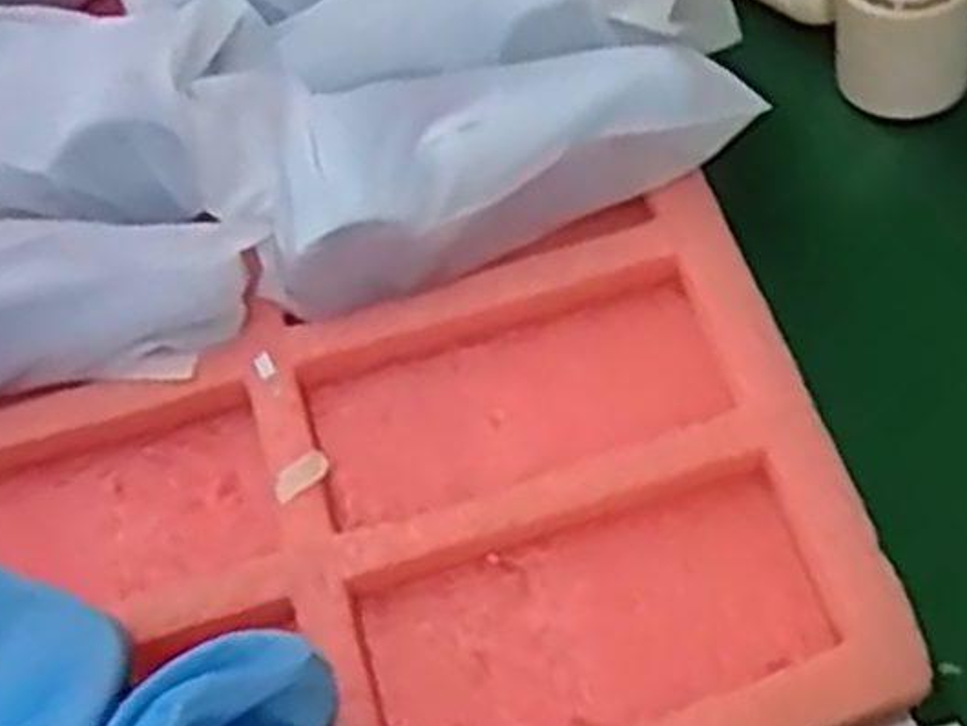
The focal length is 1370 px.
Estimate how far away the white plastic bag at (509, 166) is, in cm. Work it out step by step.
Endpoints: (277, 180), (758, 118)
Real size ≈ 17.3 cm
Size in the image = √((758 - 277)² + (180 - 118)²) = 485 px
Distance from the camera = focal length · real size / size in the image = 1370 · 17.3 / 485 = 48.9 cm
